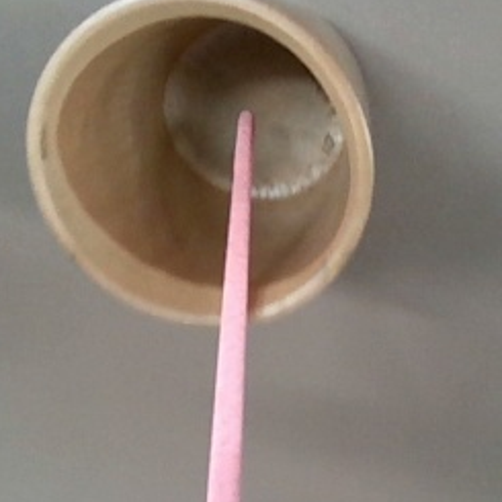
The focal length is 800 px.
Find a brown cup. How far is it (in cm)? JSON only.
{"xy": [142, 93], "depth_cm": 26.6}
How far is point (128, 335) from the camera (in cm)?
34.5
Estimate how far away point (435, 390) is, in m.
0.34
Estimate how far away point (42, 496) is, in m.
0.38
